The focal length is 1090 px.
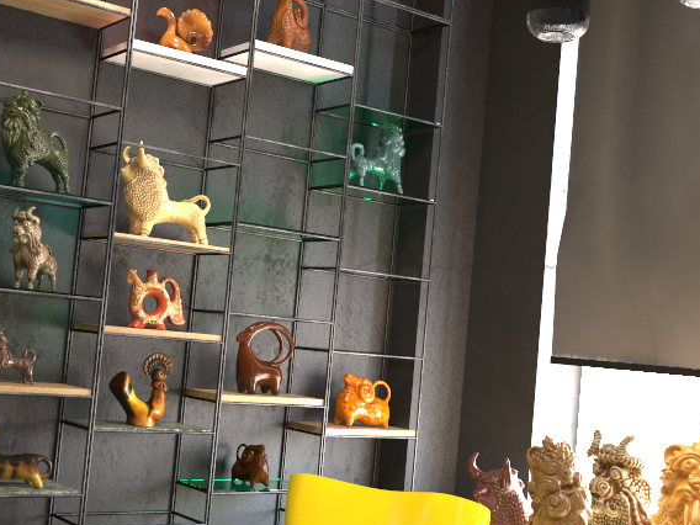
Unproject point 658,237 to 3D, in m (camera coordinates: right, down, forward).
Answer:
(1.16, -0.10, 4.14)

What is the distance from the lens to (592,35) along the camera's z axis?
4.55 meters

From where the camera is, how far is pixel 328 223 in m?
4.69

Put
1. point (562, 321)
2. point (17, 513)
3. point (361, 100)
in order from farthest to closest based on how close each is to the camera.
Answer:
point (361, 100)
point (562, 321)
point (17, 513)

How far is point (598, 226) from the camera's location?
4.40 m

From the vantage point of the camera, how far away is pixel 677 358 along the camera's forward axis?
13.3 feet

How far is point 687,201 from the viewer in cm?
406

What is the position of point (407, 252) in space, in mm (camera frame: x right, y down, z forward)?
(255, -47, 4868)

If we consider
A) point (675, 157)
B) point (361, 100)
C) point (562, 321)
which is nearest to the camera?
point (675, 157)

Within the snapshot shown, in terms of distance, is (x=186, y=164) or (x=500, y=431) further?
(x=500, y=431)

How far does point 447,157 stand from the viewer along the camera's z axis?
487 cm

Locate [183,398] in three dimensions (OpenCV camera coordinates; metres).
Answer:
(-0.65, 0.53, 4.25)

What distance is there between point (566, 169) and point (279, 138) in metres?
1.24

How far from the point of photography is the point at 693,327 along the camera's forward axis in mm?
3980

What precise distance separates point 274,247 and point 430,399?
99 cm

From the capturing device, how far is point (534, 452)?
12.1 feet

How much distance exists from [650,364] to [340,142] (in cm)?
159

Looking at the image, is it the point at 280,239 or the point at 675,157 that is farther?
the point at 280,239

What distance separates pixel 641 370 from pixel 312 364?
1352mm

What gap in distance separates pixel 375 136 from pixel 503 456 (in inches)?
59.2

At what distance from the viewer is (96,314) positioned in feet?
13.3

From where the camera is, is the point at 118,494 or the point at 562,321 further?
the point at 562,321

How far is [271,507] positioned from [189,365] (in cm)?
73
